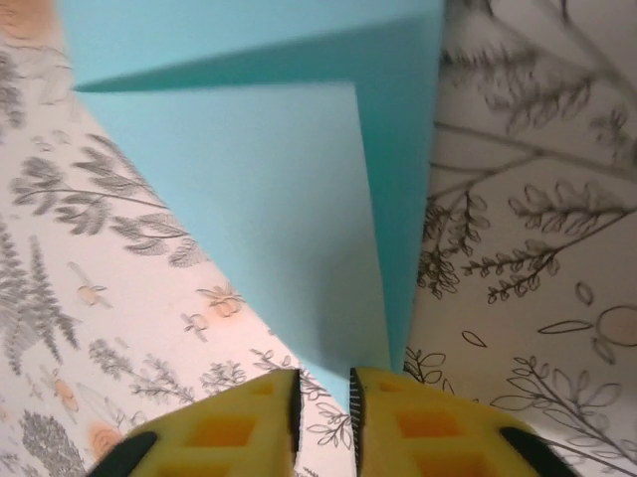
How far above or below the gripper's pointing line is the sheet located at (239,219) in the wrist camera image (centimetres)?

up by 3.4

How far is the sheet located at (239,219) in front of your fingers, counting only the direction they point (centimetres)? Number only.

2.4

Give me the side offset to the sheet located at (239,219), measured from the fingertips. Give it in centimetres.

left by 2.2

